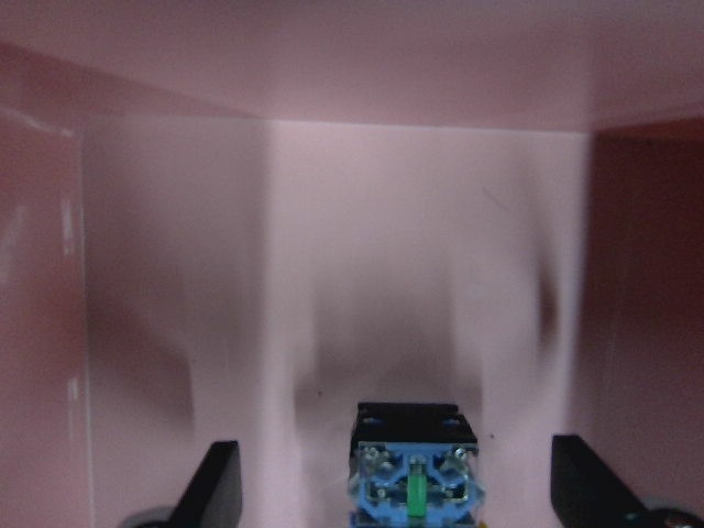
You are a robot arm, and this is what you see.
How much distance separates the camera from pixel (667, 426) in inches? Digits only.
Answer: 6.5
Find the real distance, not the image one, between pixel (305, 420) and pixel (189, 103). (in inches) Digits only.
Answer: 4.0
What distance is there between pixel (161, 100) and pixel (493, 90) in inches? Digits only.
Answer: 3.5
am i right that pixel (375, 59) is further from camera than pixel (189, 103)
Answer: No
